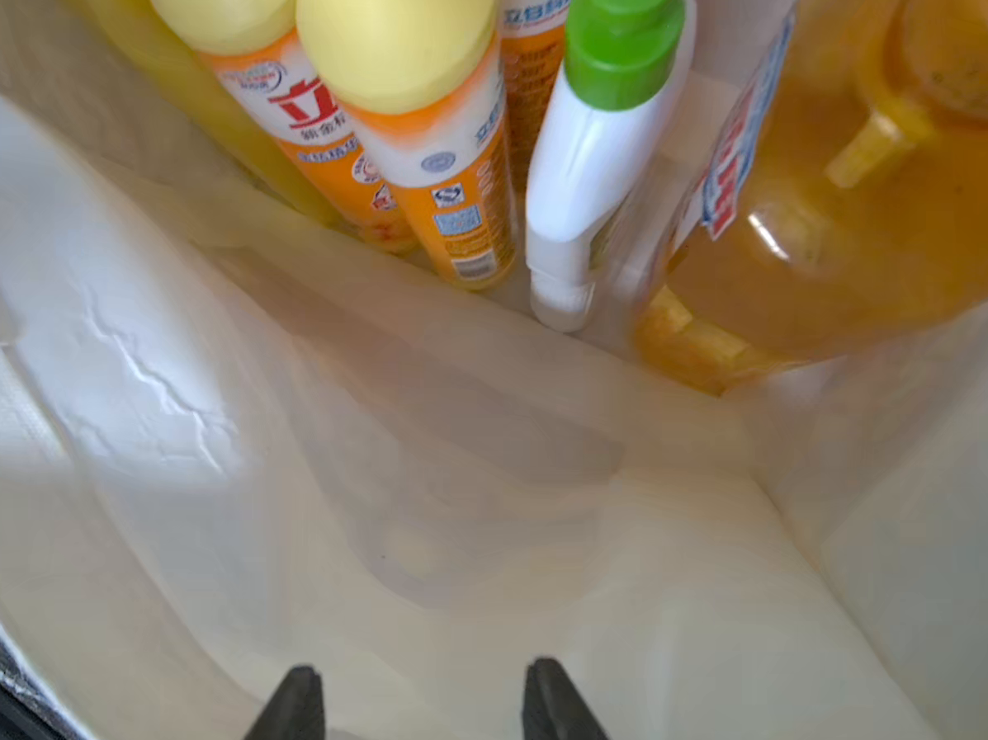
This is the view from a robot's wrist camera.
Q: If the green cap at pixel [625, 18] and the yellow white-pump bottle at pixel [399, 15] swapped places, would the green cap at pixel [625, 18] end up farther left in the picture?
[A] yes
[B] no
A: A
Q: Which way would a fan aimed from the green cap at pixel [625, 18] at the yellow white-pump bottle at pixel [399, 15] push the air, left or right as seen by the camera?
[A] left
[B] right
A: A
